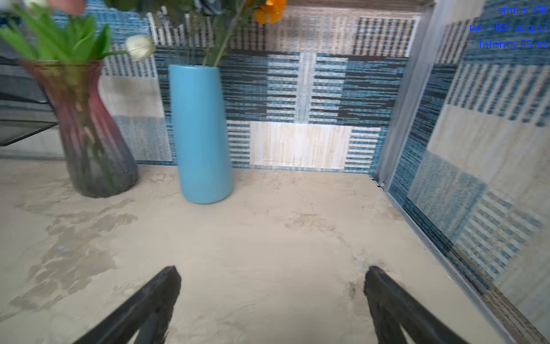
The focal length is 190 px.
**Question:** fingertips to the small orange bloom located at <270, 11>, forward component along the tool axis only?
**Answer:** 33.1 cm.

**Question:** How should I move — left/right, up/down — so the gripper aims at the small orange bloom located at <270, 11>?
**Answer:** Right 0.2 cm, up 16.1 cm.

